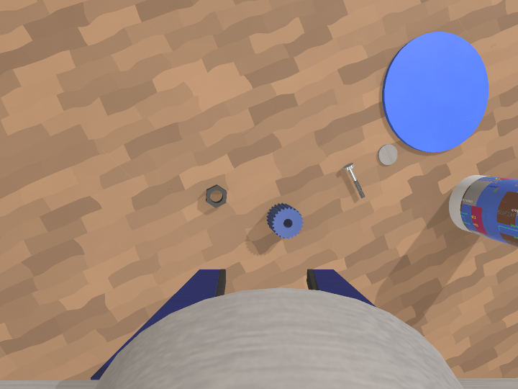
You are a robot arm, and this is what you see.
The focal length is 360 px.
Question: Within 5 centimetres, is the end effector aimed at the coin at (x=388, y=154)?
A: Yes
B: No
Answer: B

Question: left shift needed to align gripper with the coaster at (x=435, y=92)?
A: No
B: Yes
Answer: A

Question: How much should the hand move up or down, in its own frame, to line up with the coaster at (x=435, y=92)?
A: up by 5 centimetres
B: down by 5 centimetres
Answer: A

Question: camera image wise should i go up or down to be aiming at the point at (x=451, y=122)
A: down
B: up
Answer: B

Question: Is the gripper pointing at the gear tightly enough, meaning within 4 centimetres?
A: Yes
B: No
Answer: B

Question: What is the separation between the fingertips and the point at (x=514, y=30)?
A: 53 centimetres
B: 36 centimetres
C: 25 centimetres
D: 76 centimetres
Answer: B

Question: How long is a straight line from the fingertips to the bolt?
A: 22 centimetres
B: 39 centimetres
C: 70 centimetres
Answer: A

